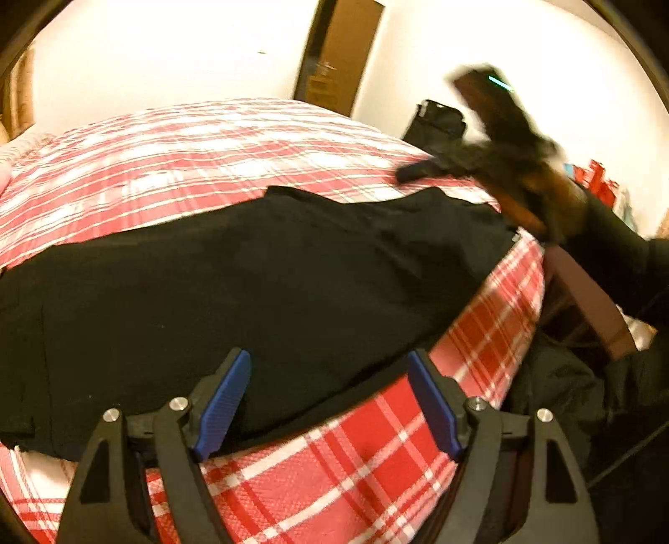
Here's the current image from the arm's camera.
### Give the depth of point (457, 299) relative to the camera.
9.9 in

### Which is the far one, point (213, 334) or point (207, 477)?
point (213, 334)

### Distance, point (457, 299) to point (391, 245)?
3.8 in

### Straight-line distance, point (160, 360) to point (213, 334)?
1.5 in

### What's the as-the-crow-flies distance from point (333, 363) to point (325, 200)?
7.8 in

